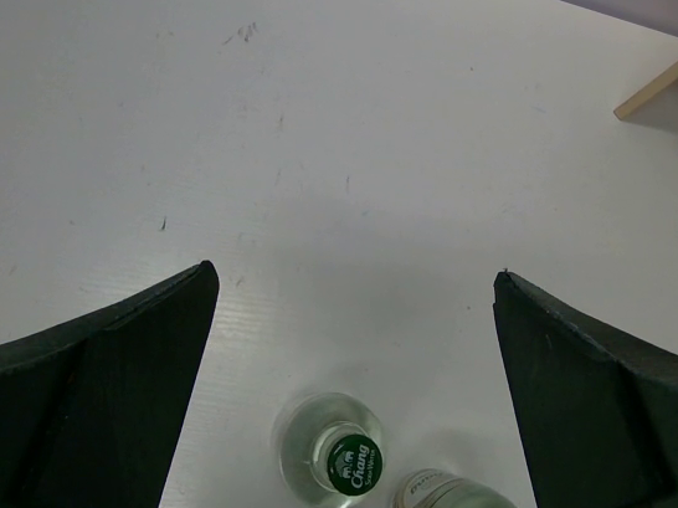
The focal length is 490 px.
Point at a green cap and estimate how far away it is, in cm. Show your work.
Position in the image: (354, 466)
Opposite edges: (331, 453), (378, 477)
Apparent span = sqrt((378 - 331)^2 + (477 - 453)^2) = 53 px
True span: about 2.6 cm
Depth = focal length * true span / apparent span = 490 * 2.6 / 53 = 24.0 cm
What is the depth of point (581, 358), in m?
0.087
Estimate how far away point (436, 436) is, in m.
0.404
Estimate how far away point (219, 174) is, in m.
0.433
